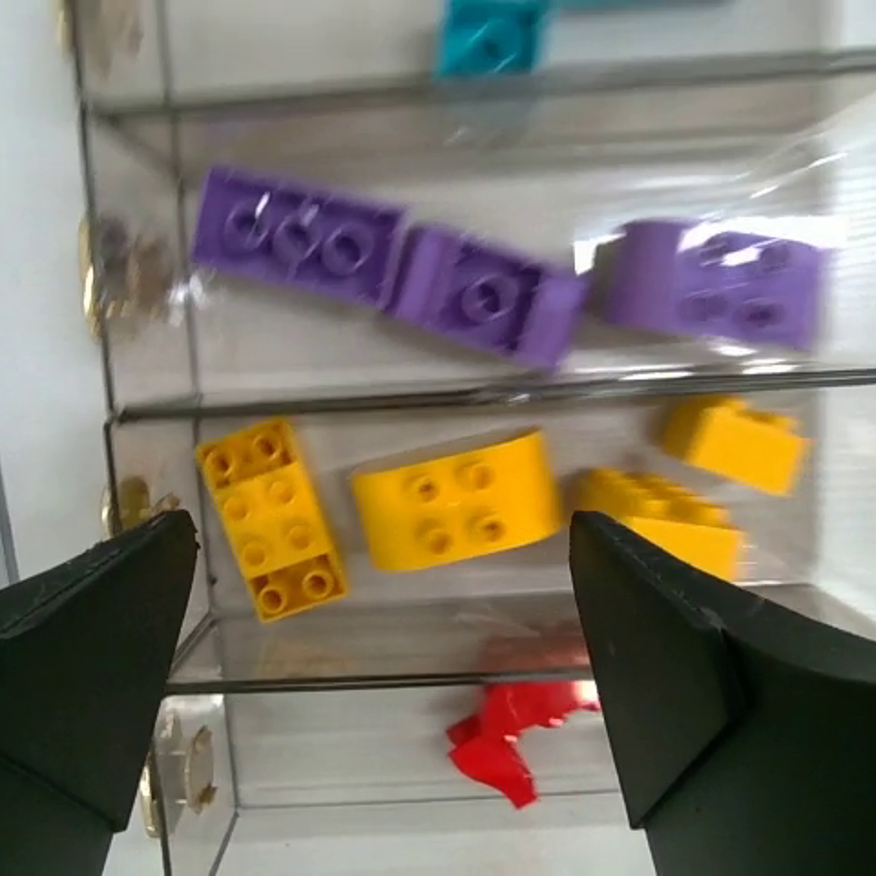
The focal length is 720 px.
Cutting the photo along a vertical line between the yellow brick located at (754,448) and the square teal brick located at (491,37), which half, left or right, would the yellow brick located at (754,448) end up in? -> right
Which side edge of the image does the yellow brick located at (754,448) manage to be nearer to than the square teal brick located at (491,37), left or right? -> right
